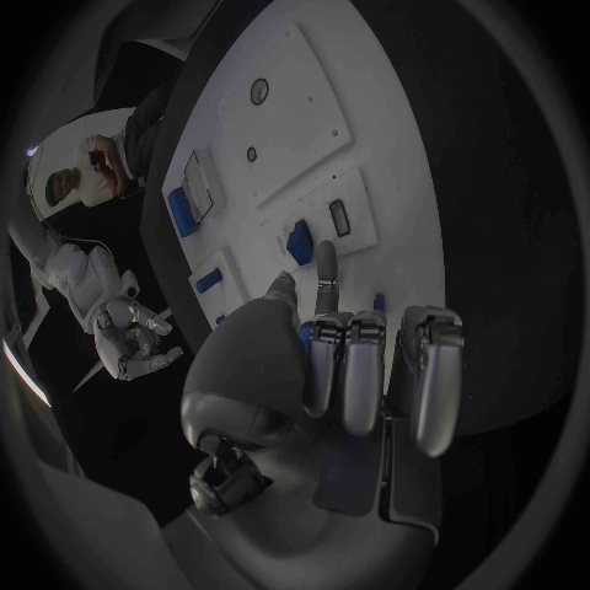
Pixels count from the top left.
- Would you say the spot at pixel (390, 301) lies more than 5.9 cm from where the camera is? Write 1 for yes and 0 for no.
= 1
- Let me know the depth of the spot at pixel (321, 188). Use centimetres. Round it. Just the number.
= 12
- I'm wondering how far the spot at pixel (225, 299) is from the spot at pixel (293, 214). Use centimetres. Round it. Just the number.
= 16
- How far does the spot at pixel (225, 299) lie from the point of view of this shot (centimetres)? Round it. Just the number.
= 24
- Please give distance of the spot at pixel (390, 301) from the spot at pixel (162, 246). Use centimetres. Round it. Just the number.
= 50
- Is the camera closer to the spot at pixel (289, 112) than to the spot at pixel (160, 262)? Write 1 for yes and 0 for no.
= 1
